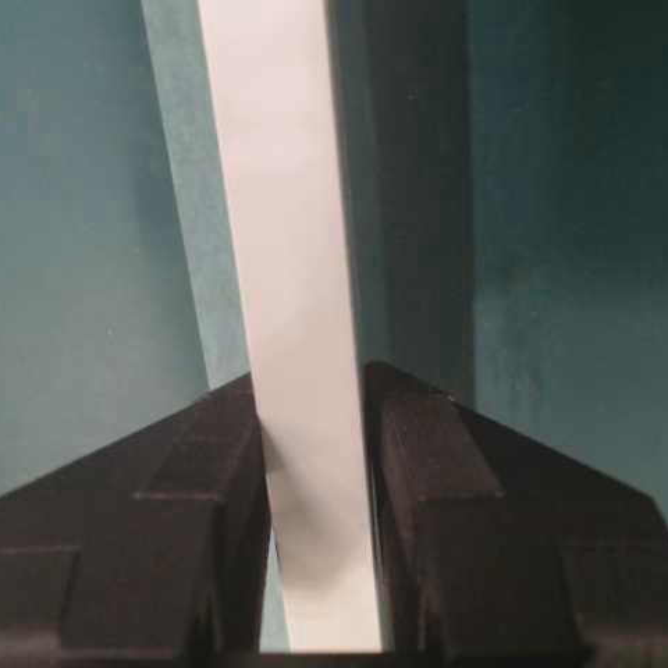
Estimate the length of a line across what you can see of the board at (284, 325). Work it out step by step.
Physical size: about 1.4 cm
Edges: (244, 329), (353, 320)
Apparent size = sqrt((353 - 244)^2 + (329 - 320)^2) = 109 px
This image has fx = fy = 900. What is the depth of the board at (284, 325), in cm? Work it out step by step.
Depth = focal length * physical size / apparent size = 900 * 1.4 / 109 = 11.6 cm
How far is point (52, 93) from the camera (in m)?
0.151
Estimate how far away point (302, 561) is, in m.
0.134
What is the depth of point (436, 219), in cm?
16.0
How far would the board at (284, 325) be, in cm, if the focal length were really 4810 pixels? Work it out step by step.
Depth = focal length * physical size / apparent size = 4810 * 1.4 / 109 = 61.8 cm
